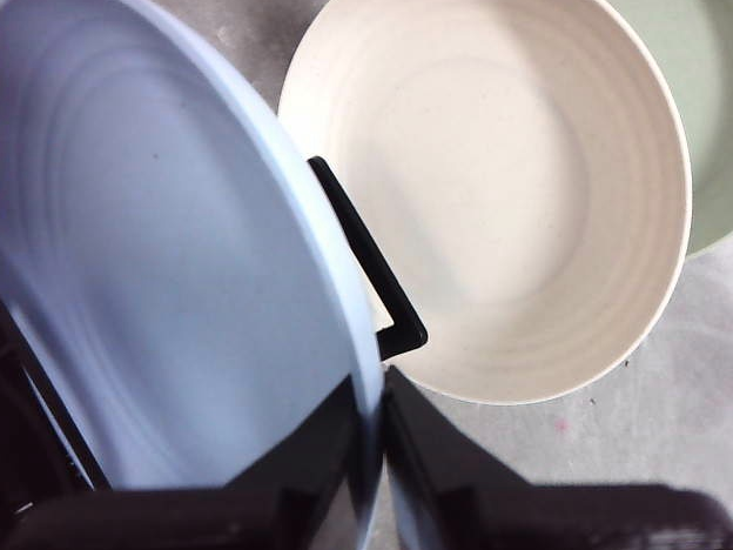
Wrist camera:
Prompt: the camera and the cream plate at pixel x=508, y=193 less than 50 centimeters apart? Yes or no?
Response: Yes.

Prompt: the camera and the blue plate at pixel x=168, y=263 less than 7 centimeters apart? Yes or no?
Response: No.

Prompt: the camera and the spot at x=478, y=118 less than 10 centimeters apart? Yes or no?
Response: No.

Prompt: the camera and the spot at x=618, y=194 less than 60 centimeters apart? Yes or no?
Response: Yes.

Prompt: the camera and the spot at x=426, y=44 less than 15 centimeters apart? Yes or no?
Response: No.

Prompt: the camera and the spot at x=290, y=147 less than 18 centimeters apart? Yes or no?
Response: Yes.

